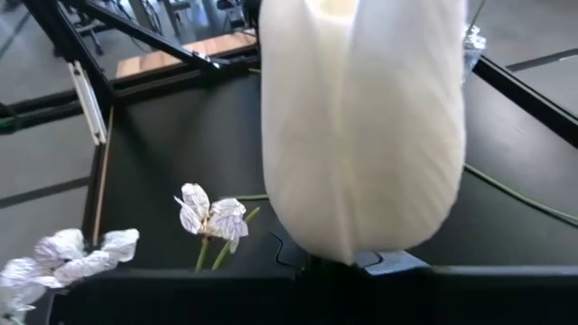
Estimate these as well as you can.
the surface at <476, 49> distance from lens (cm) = 49
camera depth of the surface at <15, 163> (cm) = 166
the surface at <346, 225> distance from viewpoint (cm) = 6
